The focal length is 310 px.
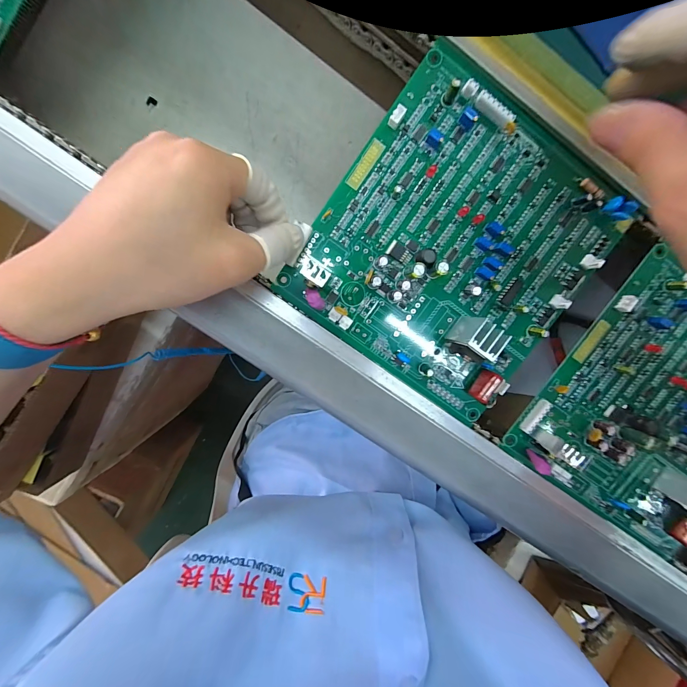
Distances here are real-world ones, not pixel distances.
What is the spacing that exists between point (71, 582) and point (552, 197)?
0.382m

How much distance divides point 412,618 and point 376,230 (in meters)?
0.234

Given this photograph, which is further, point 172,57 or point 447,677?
point 172,57

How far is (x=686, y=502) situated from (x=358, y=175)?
1.065 ft

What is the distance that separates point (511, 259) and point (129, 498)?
2.811 feet

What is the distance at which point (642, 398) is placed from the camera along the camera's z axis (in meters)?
0.235

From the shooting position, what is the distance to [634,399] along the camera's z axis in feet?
0.770

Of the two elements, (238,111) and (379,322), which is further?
(238,111)

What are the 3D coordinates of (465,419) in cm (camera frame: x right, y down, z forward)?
(9.0, 5.6, 23.3)

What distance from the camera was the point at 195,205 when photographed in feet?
0.440

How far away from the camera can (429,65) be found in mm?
199

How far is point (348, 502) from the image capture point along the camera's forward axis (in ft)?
0.782

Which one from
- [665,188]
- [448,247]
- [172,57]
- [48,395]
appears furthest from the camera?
[48,395]

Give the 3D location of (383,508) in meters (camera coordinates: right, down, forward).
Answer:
(0.031, 0.126, 0.239)

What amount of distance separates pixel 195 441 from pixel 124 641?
0.976 metres

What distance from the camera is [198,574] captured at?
0.519ft

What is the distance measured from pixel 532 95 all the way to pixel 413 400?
8.43 inches

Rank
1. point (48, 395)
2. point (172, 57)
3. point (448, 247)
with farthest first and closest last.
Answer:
point (48, 395), point (172, 57), point (448, 247)

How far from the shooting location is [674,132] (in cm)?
11.6

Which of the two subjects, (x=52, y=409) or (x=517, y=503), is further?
(x=52, y=409)

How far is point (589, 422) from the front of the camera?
23.6 cm

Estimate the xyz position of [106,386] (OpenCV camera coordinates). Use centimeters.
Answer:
(-32.0, 5.8, 42.3)

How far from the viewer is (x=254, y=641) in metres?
0.154
